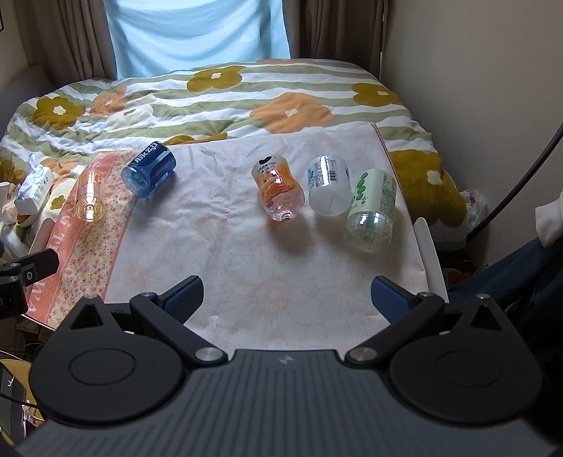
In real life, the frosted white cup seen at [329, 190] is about 3.5 inches long.
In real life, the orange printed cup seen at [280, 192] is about 3.7 inches long.
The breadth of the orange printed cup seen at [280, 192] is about 2.2 inches.
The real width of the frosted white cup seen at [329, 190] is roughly 2.3 inches.
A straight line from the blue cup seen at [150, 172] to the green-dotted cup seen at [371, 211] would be 13.3 inches long.
